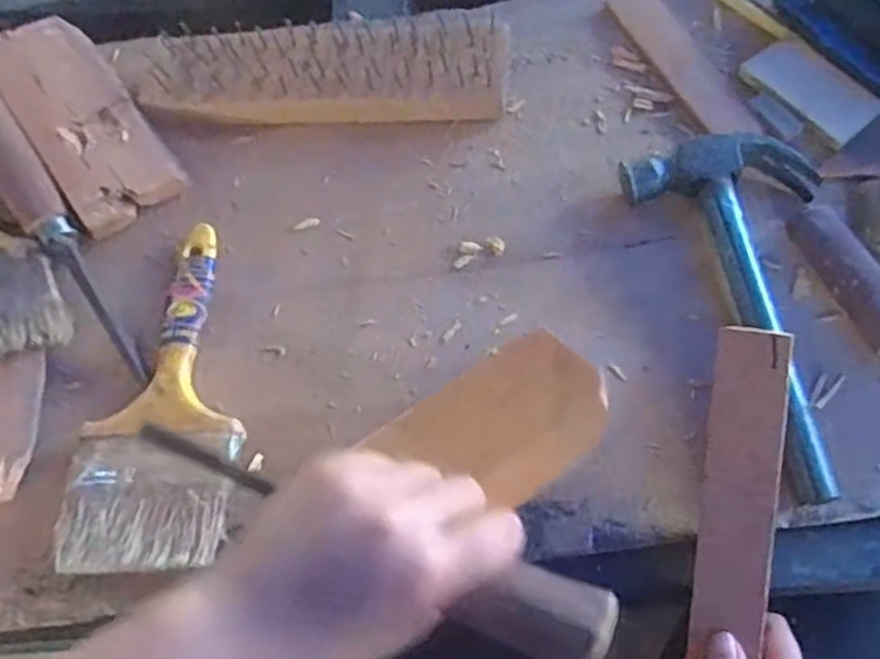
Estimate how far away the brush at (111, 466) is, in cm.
45.2
